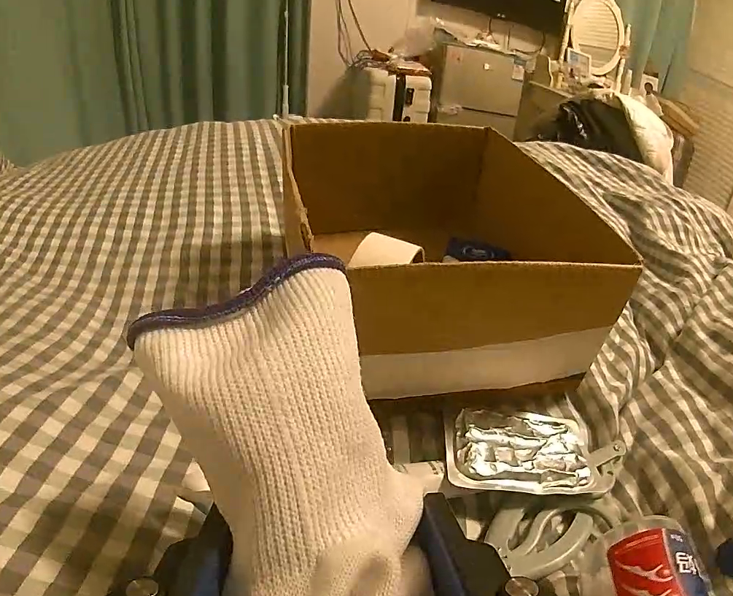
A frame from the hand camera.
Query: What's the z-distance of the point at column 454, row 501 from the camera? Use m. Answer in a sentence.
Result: Its depth is about 0.22 m.
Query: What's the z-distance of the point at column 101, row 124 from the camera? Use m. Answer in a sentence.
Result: Its depth is about 1.63 m.
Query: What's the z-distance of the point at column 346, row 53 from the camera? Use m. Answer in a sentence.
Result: Its depth is about 2.03 m.
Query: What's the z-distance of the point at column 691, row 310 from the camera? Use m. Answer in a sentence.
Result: Its depth is about 0.37 m.
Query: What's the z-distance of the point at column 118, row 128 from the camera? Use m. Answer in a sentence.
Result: Its depth is about 1.87 m.
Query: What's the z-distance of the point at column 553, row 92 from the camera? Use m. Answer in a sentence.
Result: Its depth is about 1.95 m.
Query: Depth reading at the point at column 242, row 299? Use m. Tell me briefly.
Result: Close to 0.10 m.
